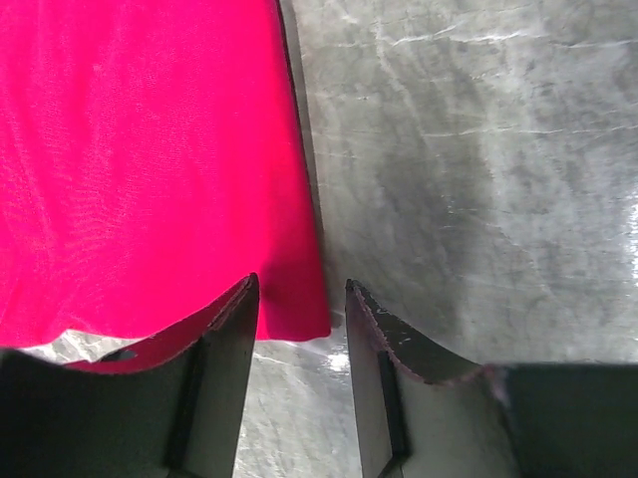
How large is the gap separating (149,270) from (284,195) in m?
0.08

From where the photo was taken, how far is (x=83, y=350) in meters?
0.24

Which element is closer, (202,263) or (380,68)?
(380,68)

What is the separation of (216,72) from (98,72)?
0.07 meters

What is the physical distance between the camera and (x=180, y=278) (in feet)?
0.60

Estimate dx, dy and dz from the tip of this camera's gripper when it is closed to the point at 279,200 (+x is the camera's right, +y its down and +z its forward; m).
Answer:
(-0.009, -0.034, 0.006)

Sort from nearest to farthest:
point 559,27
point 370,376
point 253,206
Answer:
point 370,376, point 559,27, point 253,206

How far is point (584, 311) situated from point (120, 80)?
0.676ft

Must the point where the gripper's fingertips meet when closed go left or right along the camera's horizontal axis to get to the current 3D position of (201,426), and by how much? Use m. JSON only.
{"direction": "left", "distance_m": 0.018}

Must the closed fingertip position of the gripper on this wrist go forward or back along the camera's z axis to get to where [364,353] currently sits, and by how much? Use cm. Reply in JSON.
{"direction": "back", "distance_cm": 5.5}

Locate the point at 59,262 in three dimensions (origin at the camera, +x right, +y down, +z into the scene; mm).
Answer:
(-143, 12, 214)

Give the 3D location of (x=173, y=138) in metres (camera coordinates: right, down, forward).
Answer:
(-0.064, -0.046, 0.173)

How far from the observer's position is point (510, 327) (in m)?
0.13

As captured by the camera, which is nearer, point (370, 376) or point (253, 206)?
point (370, 376)

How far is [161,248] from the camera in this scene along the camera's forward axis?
0.607ft

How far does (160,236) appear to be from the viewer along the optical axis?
184mm

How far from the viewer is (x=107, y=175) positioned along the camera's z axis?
192mm

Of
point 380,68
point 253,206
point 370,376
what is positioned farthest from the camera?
point 253,206

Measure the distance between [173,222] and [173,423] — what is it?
0.13 metres

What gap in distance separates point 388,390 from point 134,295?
0.17 m

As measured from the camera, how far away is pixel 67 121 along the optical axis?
195mm

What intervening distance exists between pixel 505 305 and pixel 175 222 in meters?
0.14

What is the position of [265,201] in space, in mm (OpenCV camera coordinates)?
(-21, -16, 158)

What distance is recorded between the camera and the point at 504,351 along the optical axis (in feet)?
0.43

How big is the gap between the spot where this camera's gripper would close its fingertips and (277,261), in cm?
1.8

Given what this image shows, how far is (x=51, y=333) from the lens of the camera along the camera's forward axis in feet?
0.73
